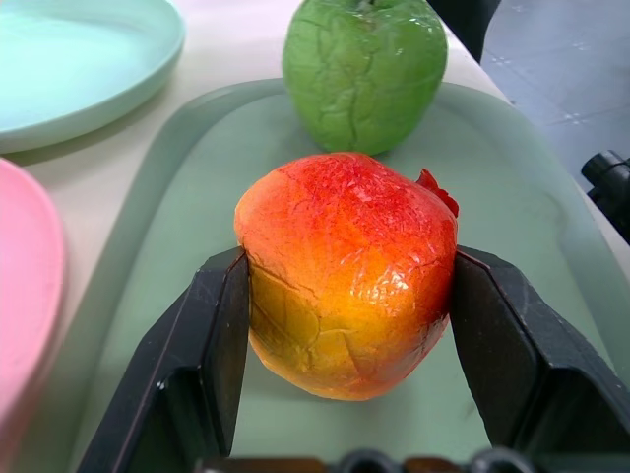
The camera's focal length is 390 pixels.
- Along the viewing direction, how far away is point (488, 331), in centimetres?
- 7.6 centimeters.
- Does point (120, 386) sit beyond the 10 centimeters mark from the camera? Yes or no?
- No.
- Is the gap between the camera and point (158, 213) smaller than 9 centimeters? Yes or no?
- No.
- Distance of point (508, 342) from the lens, in centimetres?
- 6.9 centimeters.
- Estimate how far point (28, 213) lies from point (488, 331) in the physical scene. Measure in centimetres.
- 16.5 centimeters.
- From where this photo was taken, how far away is point (316, 226), in centimetres?
- 8.8 centimeters.
- I want the one farther from the camera, point (263, 357) or point (28, 213).
- Point (28, 213).
- How far from point (158, 213) is point (263, 357), in centimetres?
- 9.3 centimeters.
